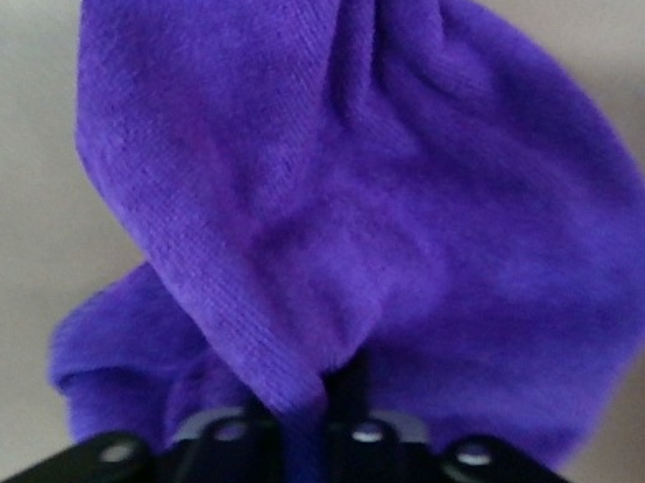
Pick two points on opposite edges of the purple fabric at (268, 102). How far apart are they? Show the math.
Physical size ≈ 10.9 cm
Opposite edges: (77, 93), (603, 118)
Apparent size = √((603 − 77)² + (118 − 93)²) = 527 px
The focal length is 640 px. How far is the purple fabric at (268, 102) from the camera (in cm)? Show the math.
Depth = focal length × physical size / apparent size = 640 × 10.9 / 527 = 13.2 cm
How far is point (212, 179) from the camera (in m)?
0.124
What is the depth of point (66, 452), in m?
0.111
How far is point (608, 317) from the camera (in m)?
0.147
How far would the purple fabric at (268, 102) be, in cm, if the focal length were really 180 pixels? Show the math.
Depth = focal length × physical size / apparent size = 180 × 10.9 / 527 = 3.7 cm
